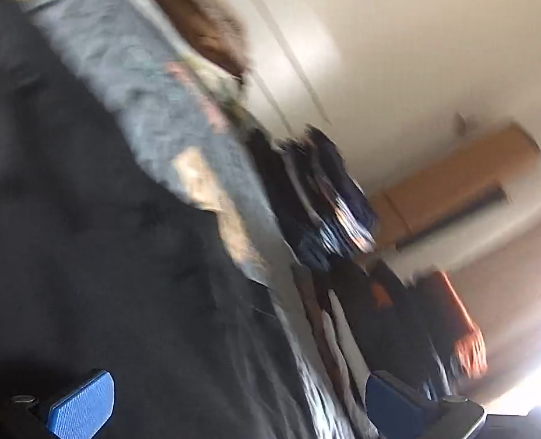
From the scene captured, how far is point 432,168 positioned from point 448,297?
141.0 cm

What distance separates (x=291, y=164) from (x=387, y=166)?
0.93 metres

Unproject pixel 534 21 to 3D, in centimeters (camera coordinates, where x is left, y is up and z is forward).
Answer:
(-132.5, 102.2, 173.5)

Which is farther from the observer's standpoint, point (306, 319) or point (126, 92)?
point (306, 319)

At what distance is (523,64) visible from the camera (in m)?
1.89

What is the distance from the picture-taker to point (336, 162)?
1249mm

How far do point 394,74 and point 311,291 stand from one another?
1215mm

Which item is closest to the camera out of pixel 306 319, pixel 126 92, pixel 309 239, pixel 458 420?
pixel 458 420

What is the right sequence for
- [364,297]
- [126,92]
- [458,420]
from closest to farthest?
[458,420] → [126,92] → [364,297]

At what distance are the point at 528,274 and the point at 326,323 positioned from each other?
3.964ft

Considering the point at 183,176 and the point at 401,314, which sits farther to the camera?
the point at 401,314

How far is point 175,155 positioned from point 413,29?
1.46 meters

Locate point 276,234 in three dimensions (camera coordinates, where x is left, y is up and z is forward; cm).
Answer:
(-1.3, -3.2, 95.4)

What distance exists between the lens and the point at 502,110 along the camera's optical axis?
6.775ft

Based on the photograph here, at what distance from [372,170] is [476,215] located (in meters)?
0.56

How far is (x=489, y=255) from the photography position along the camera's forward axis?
1.78 m

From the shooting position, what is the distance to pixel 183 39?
1017 mm

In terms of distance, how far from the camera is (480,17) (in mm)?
1684

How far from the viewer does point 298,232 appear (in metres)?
1.14

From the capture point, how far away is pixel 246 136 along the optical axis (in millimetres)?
1301

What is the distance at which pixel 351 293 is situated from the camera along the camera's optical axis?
954mm

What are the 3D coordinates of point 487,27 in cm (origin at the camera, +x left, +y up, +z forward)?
(-101.0, 91.7, 172.0)

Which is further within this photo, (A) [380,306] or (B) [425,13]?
(B) [425,13]
